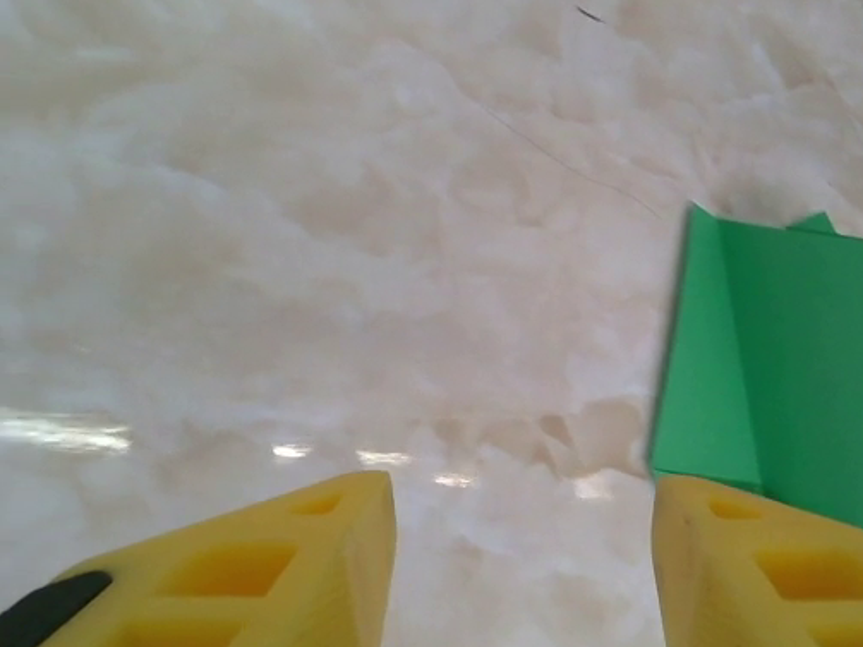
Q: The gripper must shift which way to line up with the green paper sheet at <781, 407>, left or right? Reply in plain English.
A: It's right for the green paper sheet at <781, 407>.
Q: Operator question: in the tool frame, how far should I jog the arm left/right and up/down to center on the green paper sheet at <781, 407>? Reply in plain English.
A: Shift 3.6 inches right and 3.2 inches down.
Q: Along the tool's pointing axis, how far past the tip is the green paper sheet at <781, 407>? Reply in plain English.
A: It's 5.0 inches.
